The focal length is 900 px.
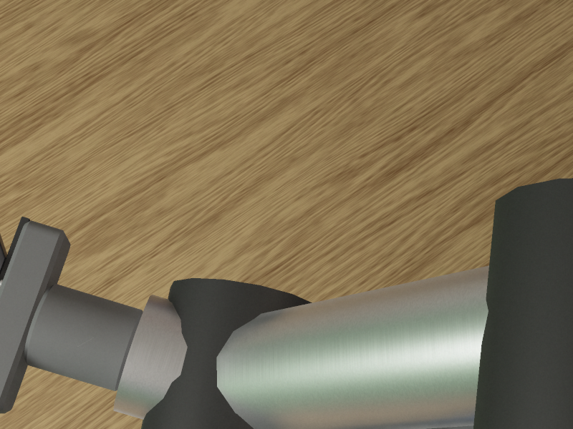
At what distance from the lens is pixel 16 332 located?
0.595m

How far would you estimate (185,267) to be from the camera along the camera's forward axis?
180.2 centimetres

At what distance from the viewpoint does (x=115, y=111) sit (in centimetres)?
190.6

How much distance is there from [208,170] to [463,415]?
1.435 metres

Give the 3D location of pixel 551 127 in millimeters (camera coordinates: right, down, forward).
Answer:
(554, -182, 1892)

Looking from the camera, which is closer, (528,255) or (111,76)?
(528,255)

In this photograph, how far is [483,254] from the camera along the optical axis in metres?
1.808

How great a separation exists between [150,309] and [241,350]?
7.5 centimetres

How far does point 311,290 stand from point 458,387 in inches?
52.59

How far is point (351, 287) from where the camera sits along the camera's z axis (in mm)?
1788

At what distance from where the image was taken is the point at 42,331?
1.941 ft

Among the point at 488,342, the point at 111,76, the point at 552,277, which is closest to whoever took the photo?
the point at 552,277

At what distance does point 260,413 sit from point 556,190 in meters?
0.238

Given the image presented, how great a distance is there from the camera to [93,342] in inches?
23.38

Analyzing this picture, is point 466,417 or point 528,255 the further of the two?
point 466,417

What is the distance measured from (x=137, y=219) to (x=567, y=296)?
1495 mm

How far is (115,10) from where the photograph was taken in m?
1.980

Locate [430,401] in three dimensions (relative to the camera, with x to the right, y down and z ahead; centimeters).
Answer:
(7.5, 9.7, 47.0)

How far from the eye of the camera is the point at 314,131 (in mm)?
1891

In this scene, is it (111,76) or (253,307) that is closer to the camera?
(253,307)

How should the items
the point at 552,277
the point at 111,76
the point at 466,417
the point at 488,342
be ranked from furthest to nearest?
the point at 111,76, the point at 466,417, the point at 488,342, the point at 552,277

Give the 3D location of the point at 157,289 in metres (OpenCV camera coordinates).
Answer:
(-0.254, 0.148, 1.789)

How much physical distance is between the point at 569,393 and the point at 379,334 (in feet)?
0.406
